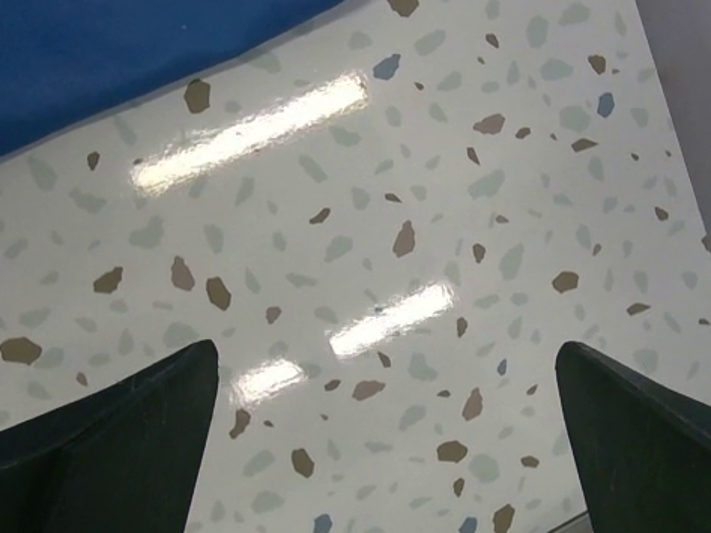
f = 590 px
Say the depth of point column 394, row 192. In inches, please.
14.3 in
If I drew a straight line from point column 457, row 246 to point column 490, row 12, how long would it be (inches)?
5.7 in
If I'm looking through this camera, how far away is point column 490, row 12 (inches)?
14.2 in
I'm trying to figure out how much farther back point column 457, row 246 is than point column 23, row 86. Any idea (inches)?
2.4 in
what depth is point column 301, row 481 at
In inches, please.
14.7 in
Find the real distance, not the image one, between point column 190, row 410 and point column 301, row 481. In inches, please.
10.4 in
